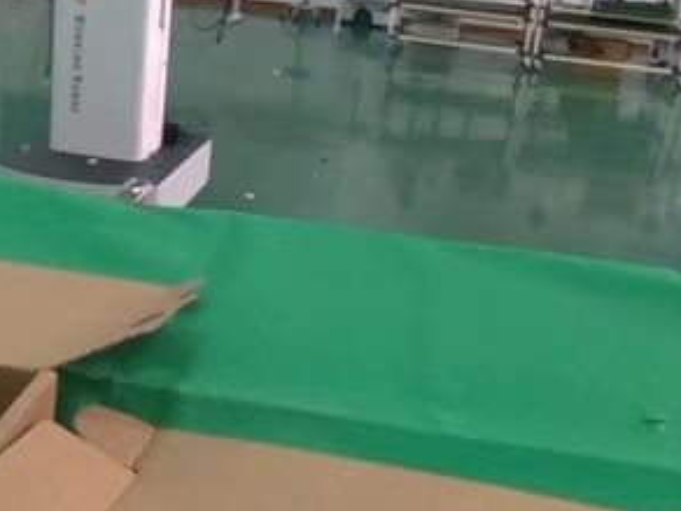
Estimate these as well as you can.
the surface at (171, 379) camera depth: 1.7 feet
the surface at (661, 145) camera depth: 15.1 feet
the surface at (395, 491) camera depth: 1.5 feet
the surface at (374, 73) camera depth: 18.0 feet
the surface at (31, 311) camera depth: 1.8 feet
